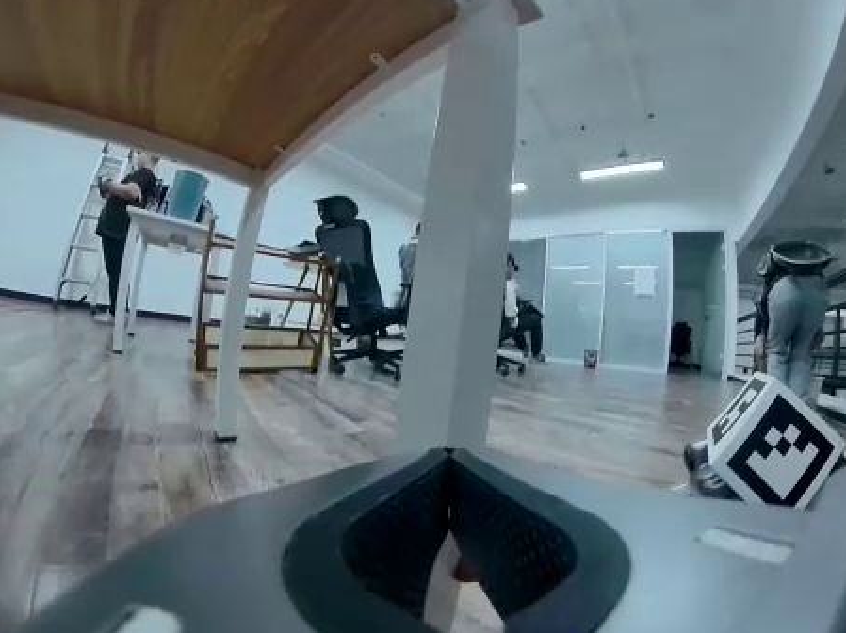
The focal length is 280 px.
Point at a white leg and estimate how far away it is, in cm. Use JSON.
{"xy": [468, 213], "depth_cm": 18.3}
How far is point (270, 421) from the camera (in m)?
0.808
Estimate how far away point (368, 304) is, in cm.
172.2
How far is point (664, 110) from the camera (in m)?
2.938
